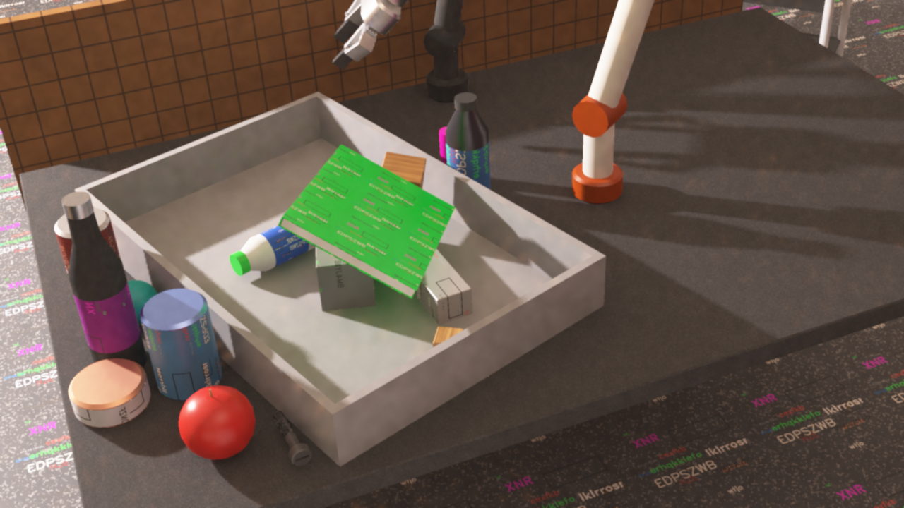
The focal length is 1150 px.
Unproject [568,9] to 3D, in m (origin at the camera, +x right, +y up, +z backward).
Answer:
(0.208, 0.435, -2.039)

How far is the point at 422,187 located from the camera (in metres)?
1.56

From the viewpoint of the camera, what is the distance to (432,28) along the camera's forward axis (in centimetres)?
179.7

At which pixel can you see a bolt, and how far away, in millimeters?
(296,448), 1199 millimeters

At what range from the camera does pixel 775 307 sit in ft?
4.56

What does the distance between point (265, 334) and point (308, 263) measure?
0.493 ft

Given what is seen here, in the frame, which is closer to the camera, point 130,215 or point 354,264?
point 354,264

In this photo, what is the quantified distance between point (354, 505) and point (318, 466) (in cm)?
84.1

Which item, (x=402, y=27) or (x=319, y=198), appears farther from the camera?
(x=402, y=27)

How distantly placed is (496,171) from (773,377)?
0.88 metres

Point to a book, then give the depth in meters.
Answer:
(370, 220), 1.350 meters

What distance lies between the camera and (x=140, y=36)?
1.77m

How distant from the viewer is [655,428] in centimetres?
214.2

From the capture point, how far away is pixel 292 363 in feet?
4.40

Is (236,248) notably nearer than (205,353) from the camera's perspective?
No

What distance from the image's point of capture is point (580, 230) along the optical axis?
1545 mm

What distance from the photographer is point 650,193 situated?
5.288ft

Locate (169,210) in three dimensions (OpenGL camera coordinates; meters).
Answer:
(-0.400, 0.062, -1.626)

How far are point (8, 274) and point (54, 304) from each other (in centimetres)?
129.1
